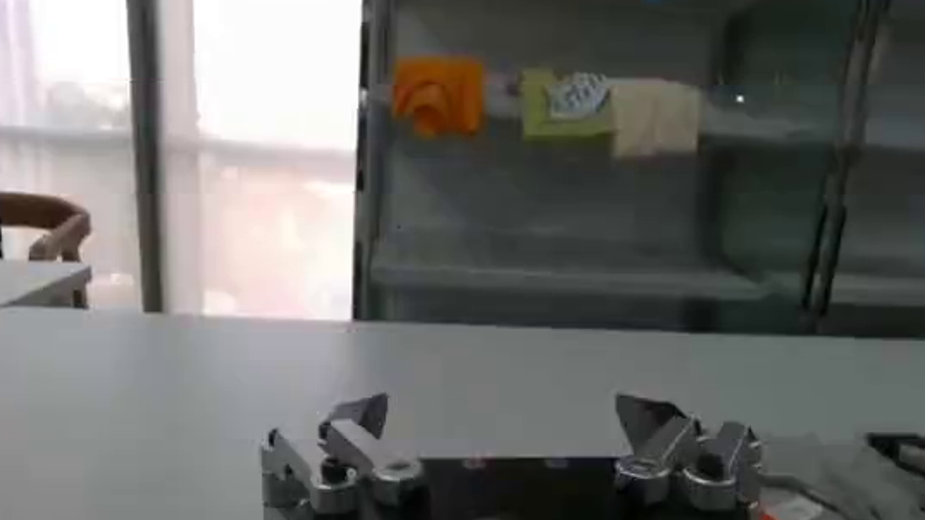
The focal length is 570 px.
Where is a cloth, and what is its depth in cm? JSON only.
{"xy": [440, 83], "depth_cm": 112.2}
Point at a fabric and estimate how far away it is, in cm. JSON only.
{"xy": [658, 104], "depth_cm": 118.8}
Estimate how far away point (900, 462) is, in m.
0.331
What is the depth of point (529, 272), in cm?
124.4
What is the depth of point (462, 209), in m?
1.576
